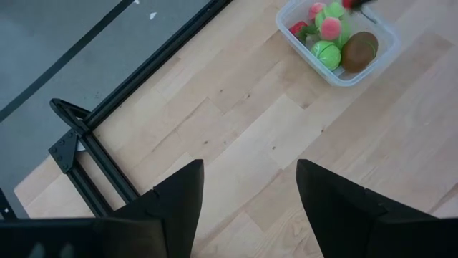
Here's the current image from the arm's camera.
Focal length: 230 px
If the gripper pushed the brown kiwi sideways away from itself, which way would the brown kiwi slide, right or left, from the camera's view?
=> right
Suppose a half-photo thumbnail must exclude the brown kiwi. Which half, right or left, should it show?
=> left
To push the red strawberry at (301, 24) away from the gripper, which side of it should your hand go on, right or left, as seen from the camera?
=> left
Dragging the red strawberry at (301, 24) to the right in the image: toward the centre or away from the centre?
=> away from the centre
